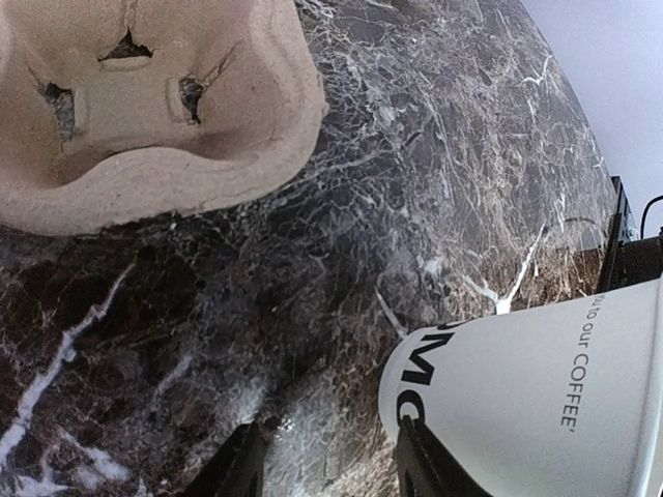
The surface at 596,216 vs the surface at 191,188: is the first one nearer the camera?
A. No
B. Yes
A. No
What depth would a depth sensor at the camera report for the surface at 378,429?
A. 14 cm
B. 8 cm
A. 14 cm
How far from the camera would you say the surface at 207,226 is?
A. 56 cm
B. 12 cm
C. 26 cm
B. 12 cm
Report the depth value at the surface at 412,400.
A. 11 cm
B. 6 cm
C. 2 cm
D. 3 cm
A. 11 cm
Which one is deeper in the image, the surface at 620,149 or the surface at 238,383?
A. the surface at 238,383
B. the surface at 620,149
B. the surface at 620,149
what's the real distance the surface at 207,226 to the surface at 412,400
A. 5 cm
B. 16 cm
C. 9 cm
C. 9 cm
